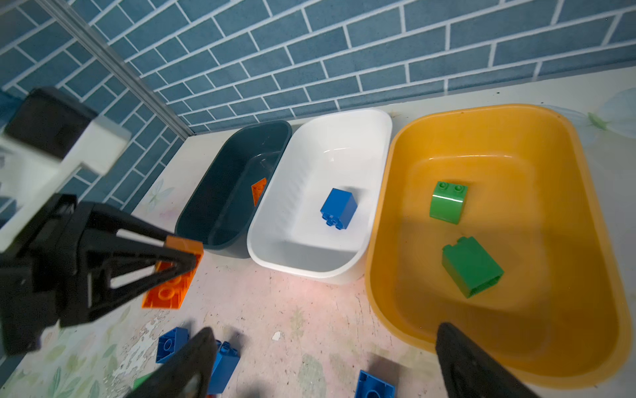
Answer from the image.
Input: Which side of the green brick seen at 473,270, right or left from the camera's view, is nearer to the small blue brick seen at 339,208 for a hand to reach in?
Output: left
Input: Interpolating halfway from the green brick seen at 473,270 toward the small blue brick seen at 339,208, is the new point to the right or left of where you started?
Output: left
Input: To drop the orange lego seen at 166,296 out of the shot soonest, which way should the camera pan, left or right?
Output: right
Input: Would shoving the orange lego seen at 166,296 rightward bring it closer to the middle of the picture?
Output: yes
